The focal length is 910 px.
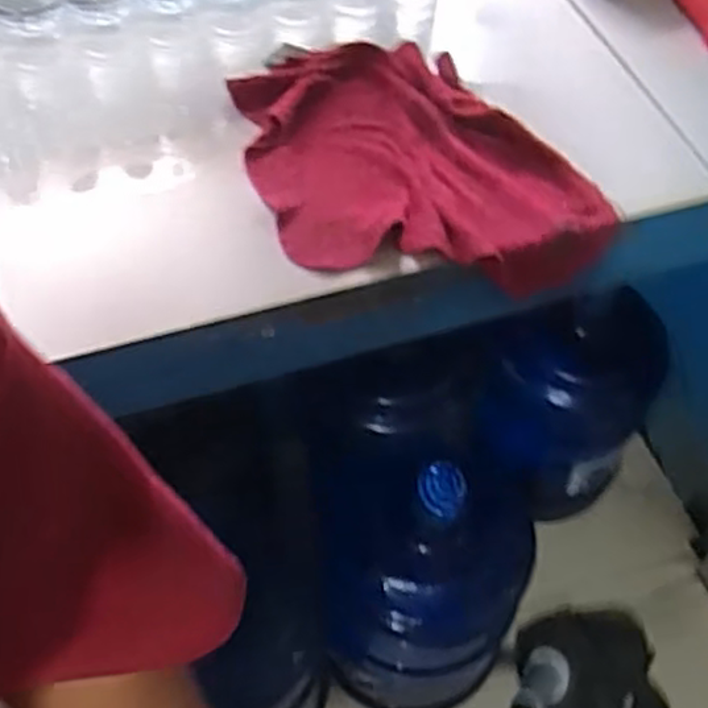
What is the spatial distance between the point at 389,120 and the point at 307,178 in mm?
89

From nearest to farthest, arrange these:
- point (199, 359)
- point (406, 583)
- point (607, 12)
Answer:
point (199, 359) < point (607, 12) < point (406, 583)

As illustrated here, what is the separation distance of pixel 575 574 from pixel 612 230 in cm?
91.3

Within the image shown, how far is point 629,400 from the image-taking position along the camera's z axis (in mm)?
1154

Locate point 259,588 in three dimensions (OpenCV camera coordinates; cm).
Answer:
(-11.1, 27.6, 108.5)

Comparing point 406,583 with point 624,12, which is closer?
point 624,12

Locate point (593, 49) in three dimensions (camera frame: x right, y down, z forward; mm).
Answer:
(214, -272, 793)

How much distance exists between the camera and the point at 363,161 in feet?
2.344

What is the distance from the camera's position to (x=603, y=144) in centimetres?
74.0

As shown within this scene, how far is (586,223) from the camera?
678 mm

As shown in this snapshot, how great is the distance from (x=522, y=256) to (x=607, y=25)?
0.291 m

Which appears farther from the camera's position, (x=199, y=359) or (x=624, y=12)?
(x=624, y=12)

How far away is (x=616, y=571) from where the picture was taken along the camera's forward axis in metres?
1.428

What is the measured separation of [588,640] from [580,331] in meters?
0.465

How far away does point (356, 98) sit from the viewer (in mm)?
749

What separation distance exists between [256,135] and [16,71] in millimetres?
264

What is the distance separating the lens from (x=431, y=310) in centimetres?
69.1

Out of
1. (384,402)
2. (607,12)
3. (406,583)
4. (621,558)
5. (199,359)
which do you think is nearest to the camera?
(199,359)

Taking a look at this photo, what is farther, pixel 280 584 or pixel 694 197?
pixel 280 584

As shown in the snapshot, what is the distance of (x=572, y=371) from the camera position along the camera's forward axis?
115.2 centimetres

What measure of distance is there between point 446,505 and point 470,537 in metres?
0.100

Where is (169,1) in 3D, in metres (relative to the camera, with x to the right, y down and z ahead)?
(-0.165, -0.316, 0.815)

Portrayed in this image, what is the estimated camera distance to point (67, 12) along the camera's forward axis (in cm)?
80.2
